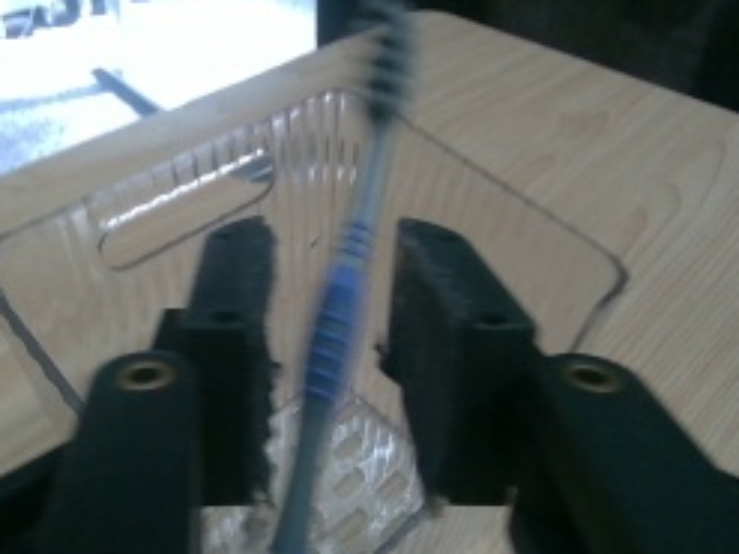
The camera is separated from point 734,345 by 28.6 cm.
When point 549,178 and point 163,199 are compared by camera distance, the farther is point 549,178.
The 3D distance between point 163,199 and point 40,124 comes to 147.1 cm.
Between point 513,315 and point 719,40, the one lying at greater depth is point 719,40.
